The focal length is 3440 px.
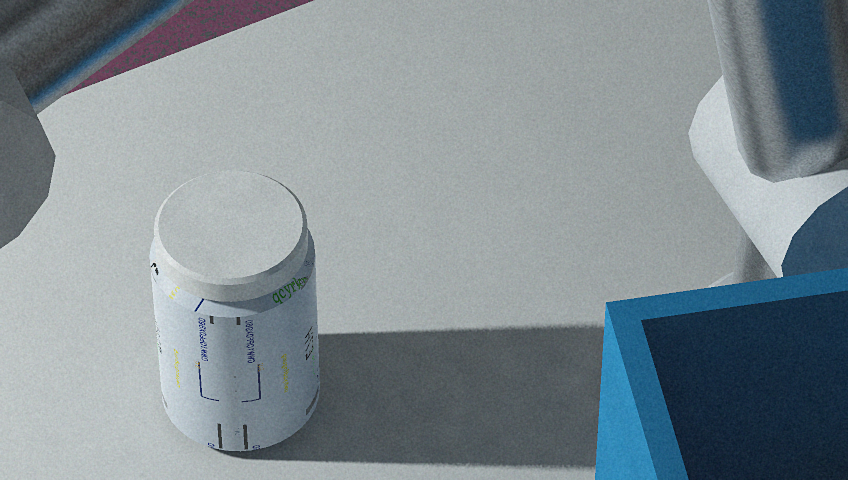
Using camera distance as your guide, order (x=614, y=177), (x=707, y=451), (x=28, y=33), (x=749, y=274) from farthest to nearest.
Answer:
(x=614, y=177), (x=749, y=274), (x=707, y=451), (x=28, y=33)

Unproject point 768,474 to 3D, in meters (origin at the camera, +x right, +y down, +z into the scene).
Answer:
(0.141, 0.096, 1.403)

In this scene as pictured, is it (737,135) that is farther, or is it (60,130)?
(60,130)

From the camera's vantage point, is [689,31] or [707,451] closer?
[707,451]

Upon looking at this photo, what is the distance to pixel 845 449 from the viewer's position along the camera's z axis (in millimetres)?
1400

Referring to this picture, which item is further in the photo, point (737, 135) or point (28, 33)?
point (737, 135)

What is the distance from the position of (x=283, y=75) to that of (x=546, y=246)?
0.561 feet

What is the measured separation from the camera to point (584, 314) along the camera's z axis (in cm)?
160.6

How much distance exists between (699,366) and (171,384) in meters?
0.29

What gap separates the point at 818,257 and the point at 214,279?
10.07 inches

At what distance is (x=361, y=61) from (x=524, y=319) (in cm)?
18.6

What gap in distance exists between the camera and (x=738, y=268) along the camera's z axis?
59.26 inches

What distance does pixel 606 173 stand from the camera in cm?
166.5

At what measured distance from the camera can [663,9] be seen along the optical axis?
1.74 m

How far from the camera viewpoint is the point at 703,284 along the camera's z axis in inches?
63.71

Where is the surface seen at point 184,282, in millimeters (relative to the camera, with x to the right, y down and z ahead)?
(-103, 18, 1471)

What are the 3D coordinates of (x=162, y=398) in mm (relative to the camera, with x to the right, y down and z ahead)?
(-119, 72, 1561)

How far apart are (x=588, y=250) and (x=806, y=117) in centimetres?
26.0

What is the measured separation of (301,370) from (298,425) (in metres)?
0.04

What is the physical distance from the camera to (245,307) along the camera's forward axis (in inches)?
58.08

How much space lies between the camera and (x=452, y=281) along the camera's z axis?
161.9 cm

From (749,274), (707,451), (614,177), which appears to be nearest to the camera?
(707,451)

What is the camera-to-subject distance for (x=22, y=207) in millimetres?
1064
